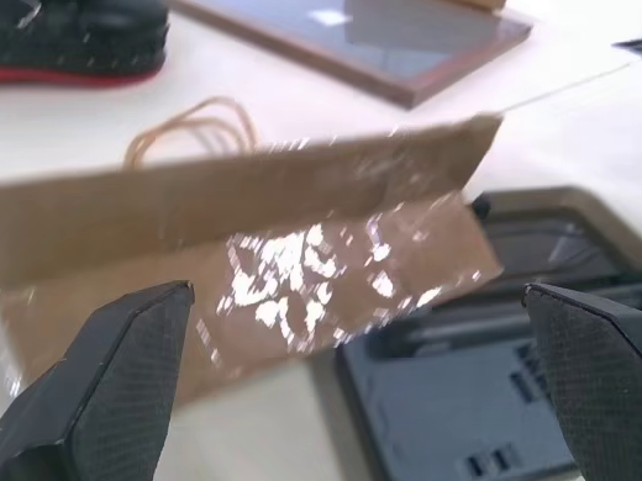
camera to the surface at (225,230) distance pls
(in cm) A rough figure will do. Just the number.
17

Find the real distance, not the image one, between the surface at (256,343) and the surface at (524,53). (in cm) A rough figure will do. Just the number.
51

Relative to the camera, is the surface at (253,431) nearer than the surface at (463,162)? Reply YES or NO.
YES

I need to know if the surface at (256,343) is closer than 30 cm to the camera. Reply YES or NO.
YES

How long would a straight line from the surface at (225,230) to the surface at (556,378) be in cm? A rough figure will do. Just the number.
12

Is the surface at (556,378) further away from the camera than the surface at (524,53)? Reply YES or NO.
NO

